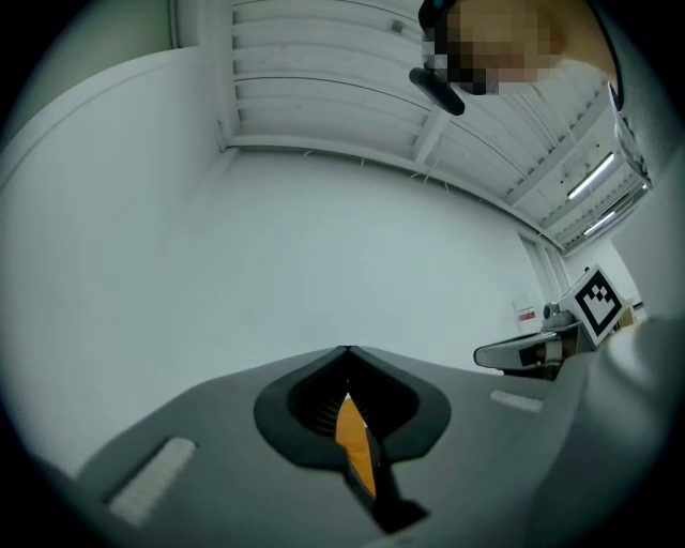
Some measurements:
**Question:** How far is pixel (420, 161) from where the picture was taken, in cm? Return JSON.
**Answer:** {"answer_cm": 131.8}

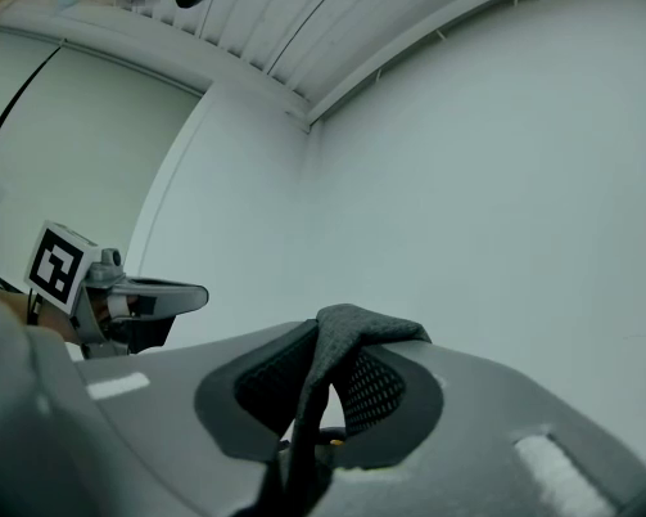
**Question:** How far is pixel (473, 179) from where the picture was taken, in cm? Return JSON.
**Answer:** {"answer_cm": 56.1}

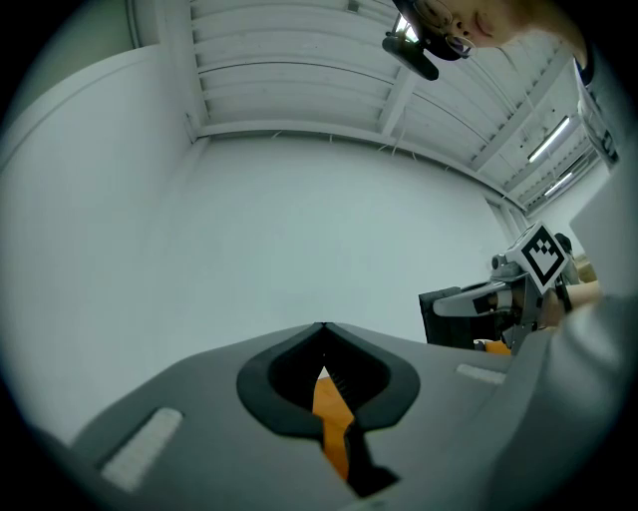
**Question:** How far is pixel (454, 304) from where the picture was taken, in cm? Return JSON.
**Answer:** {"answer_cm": 14.3}

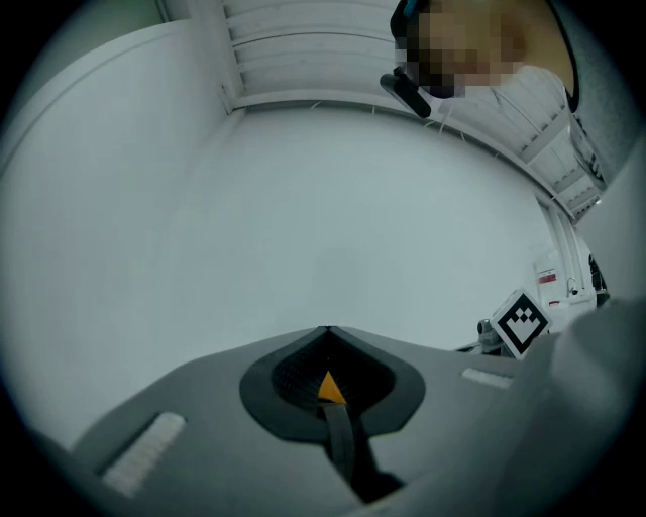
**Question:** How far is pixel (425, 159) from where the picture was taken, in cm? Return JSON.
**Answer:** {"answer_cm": 91.7}

